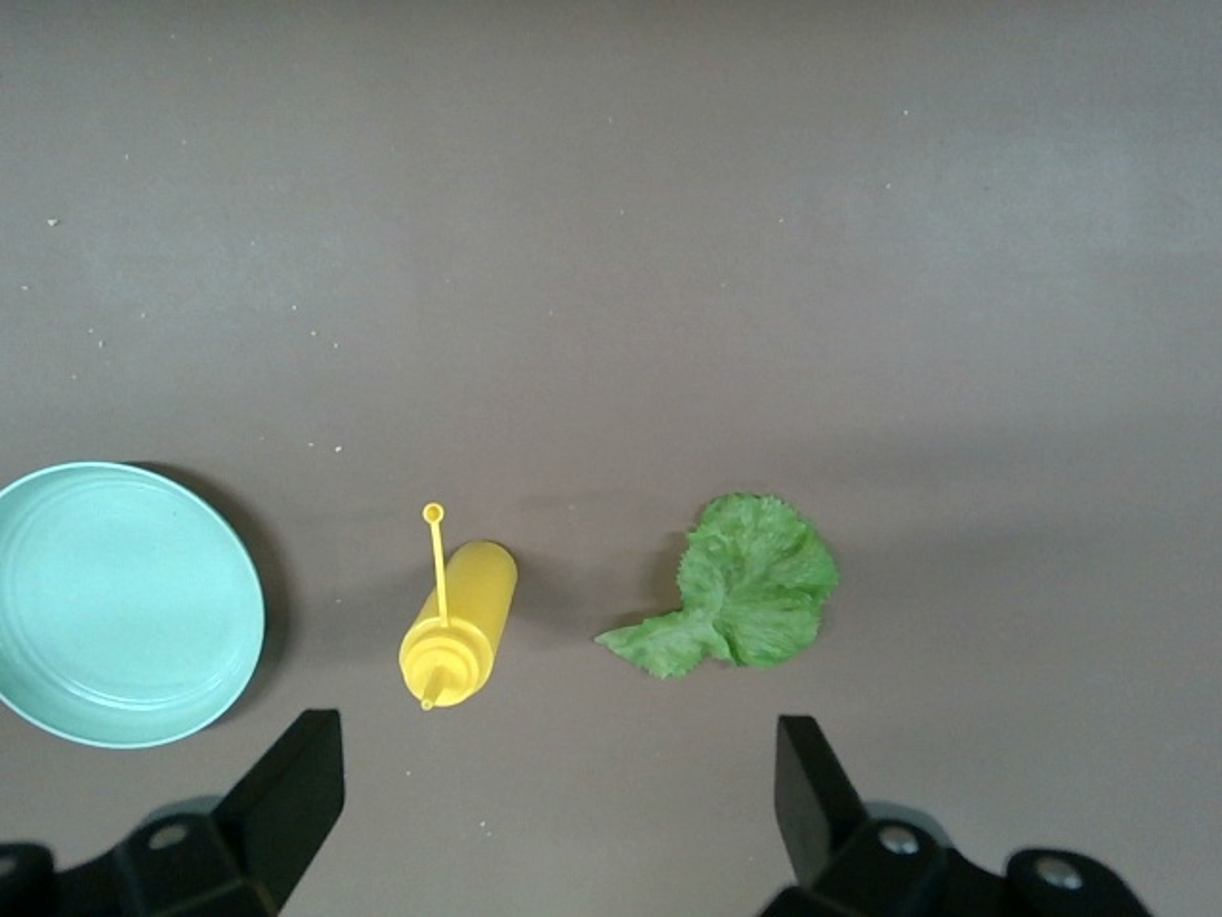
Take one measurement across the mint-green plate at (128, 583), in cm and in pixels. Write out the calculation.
Physical size ≈ 19.4 cm
Opposite edges: (131, 467), (131, 747)
Apparent size = 747 - 467 = 280 px
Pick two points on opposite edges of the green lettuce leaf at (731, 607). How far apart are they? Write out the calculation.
Physical size ≈ 14.3 cm
Opposite edges: (673, 677), (804, 520)
Apparent size = √((804 - 673)² + (677 - 520)²) = 204 px
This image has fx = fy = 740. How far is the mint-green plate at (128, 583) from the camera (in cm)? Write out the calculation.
Depth = focal length · physical size / apparent size = 740 · 19.4 / 280 = 51.3 cm
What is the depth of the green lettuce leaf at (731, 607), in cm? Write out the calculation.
Depth = focal length · physical size / apparent size = 740 · 14.3 / 204 = 51.9 cm
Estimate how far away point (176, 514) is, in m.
0.491
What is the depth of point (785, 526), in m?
0.507
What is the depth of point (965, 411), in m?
0.504
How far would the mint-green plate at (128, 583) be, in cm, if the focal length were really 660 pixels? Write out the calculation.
Depth = focal length · physical size / apparent size = 660 · 19.4 / 280 = 45.7 cm
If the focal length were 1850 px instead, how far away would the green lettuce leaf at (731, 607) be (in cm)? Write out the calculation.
Depth = focal length · physical size / apparent size = 1850 · 14.3 / 204 = 129.7 cm
